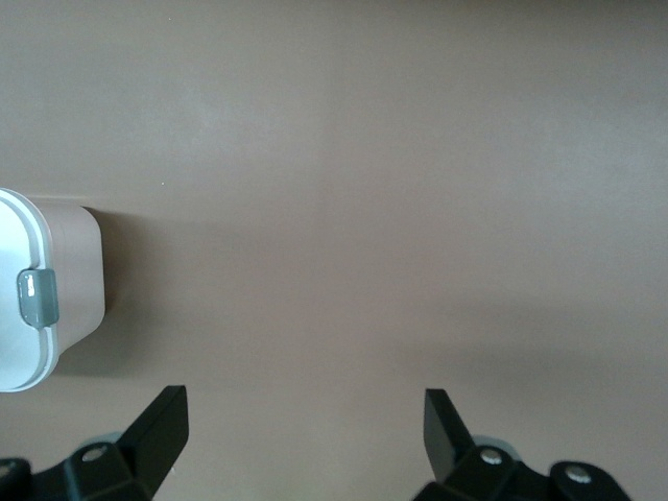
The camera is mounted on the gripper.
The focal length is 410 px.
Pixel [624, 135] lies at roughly 52.9 centimeters from the camera.
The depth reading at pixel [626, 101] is 52.4 centimeters.
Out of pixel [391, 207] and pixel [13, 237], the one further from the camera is pixel [391, 207].
